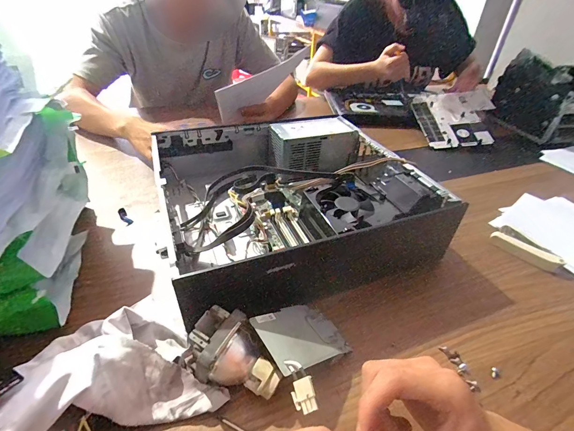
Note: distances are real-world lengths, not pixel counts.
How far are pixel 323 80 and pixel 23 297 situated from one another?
96.0cm

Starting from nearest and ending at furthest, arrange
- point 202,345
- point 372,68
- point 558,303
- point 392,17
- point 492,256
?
point 202,345
point 558,303
point 492,256
point 372,68
point 392,17

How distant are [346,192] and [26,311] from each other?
1.305ft

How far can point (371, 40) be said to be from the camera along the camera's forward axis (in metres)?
1.101

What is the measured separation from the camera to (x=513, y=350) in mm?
350

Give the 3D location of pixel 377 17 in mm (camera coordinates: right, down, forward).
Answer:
(315, -690, 1058)

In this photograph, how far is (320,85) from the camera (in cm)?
101.5

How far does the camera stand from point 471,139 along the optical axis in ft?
2.509

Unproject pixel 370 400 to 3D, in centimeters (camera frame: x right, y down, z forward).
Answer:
(5.5, 12.3, 20.3)

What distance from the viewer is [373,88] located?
0.968 m

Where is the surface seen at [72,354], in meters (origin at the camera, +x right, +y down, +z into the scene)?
(-0.171, 0.111, 0.242)

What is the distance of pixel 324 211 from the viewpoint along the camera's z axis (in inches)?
15.74

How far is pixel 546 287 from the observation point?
424mm

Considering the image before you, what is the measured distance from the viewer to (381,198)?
0.437 meters

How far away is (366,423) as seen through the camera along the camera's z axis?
0.648 ft

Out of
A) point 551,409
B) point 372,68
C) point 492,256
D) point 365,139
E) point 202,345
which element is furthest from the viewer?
point 372,68

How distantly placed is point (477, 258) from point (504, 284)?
0.048 m

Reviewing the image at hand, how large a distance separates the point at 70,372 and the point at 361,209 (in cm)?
34.8

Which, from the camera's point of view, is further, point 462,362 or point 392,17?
point 392,17

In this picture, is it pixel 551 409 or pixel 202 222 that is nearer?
pixel 551 409

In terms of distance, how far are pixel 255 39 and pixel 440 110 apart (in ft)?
1.882

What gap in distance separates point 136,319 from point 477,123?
0.878 metres

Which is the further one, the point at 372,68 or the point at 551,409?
the point at 372,68
